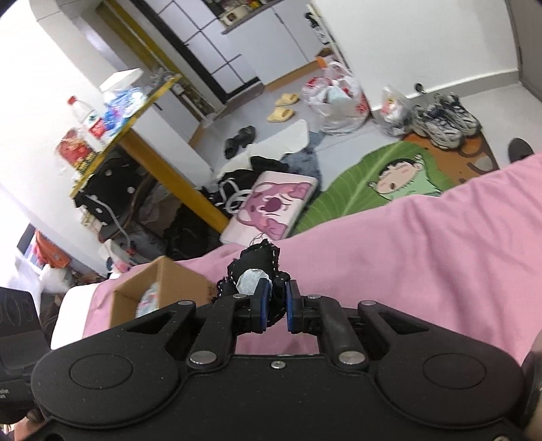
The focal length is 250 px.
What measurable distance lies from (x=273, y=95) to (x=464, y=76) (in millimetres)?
1578

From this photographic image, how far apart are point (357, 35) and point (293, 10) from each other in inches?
47.76

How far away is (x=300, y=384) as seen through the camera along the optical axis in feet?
0.158

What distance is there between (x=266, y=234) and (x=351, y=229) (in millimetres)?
639

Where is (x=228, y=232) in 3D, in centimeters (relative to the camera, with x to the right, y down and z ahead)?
(-20.1, 3.0, 100.4)

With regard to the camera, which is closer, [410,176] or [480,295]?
[480,295]

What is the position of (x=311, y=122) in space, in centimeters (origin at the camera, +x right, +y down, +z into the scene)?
(18.9, -58.6, 136.4)

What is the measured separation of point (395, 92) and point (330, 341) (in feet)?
3.404

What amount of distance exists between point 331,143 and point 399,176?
1.431 ft

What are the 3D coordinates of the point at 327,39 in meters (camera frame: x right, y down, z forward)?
(0.249, -0.937, 1.016)

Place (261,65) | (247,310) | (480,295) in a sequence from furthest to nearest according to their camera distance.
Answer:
(261,65)
(480,295)
(247,310)

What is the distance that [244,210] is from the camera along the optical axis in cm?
101.8

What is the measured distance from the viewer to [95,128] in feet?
1.936

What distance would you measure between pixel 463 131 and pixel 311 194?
65.4 cm

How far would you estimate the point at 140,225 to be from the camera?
1097mm

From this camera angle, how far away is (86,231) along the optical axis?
1.175 meters

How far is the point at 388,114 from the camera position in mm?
899

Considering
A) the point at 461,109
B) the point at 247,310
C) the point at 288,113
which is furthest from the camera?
the point at 288,113

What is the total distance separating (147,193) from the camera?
1246 mm

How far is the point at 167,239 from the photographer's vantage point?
1204mm

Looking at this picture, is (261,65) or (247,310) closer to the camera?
(247,310)

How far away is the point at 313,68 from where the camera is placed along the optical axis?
1.866m

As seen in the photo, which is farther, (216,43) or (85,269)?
(216,43)
